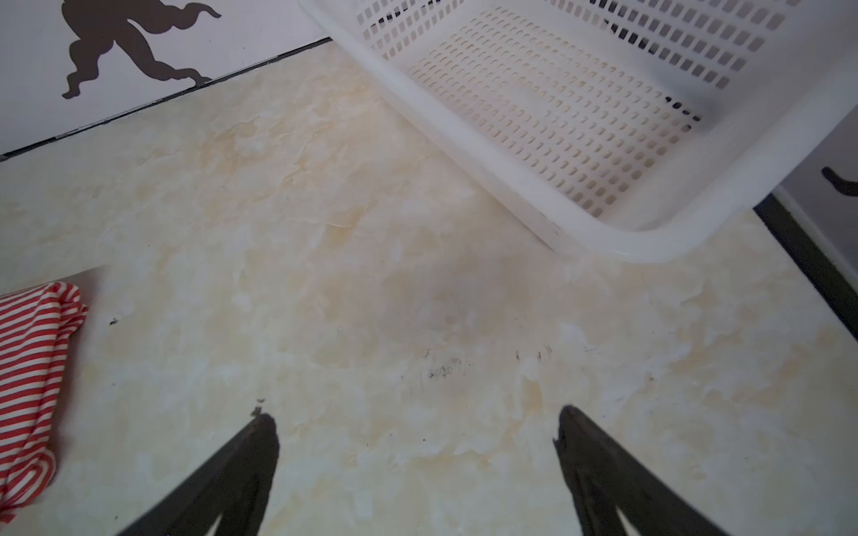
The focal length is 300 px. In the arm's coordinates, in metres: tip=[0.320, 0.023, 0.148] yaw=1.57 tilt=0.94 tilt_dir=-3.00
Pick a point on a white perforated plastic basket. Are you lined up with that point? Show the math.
White perforated plastic basket: at (630, 118)
Spot straight below the gripper: (451, 418)
Offset right in the picture ≈ 0.177 m
Offset up in the picture ≈ 0.227 m
Picture right, in the arm's axes = (cos(yaw), sin(yaw)) = (cos(1.57), sin(1.57)) = (0.001, 1.000)
Picture up, in the arm's axes = (-sin(yaw), cos(yaw)) = (-1.000, 0.001)
Move = offset right × picture right + offset up × picture up = 0.177 × (0.001, 1.000) + 0.227 × (-1.000, 0.001) = (-0.227, 0.177) m
New position = tip + move = (0.320, 0.023) + (-0.227, 0.177) = (0.093, 0.200) m
Length of the move = √((-0.227)² + 0.177²) = 0.288 m
Lined up (within 0.02 m)? 0.288 ≥ 0.02, so no
